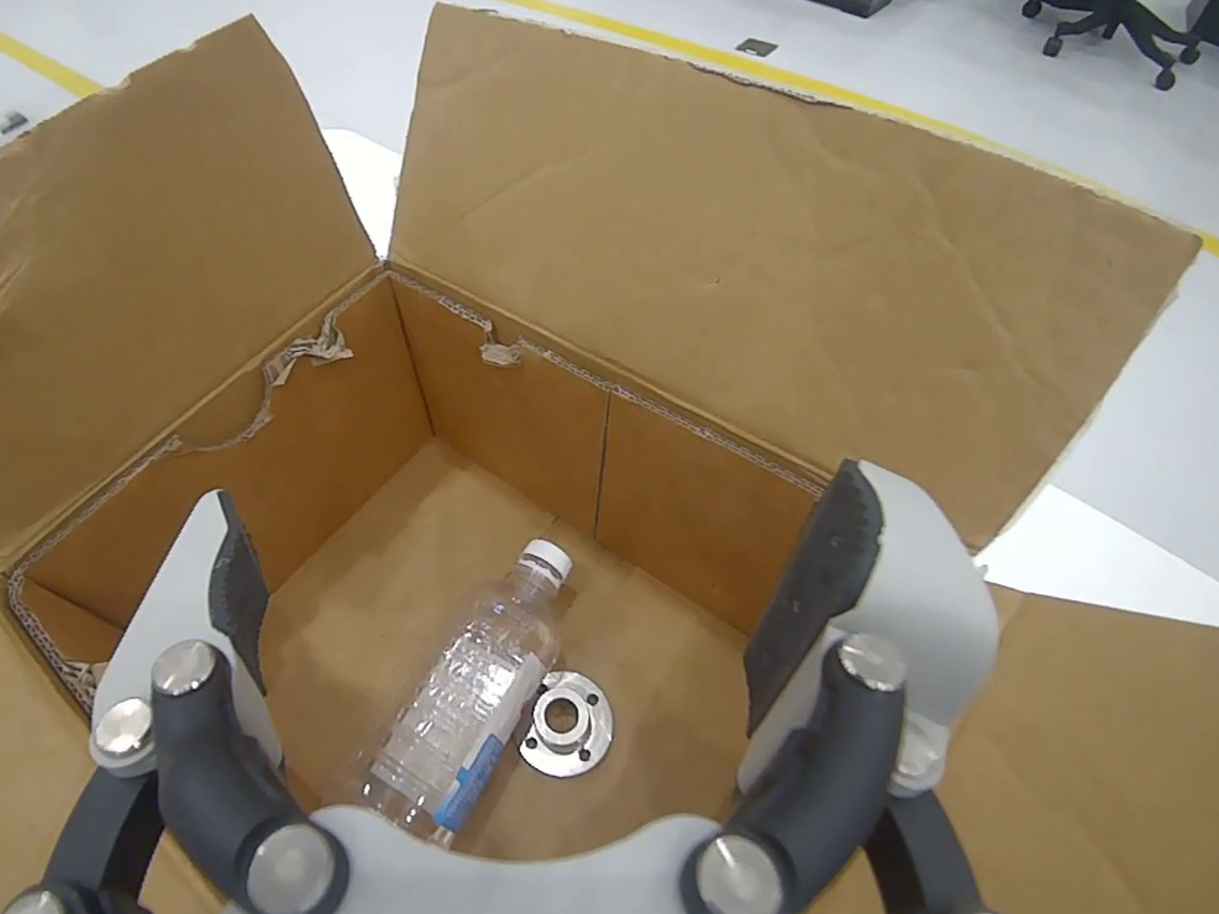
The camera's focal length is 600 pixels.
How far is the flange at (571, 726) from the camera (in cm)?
31.1
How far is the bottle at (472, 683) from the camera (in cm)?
32.1
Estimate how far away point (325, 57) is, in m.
2.094
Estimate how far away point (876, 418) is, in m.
0.211
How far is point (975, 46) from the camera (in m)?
1.962
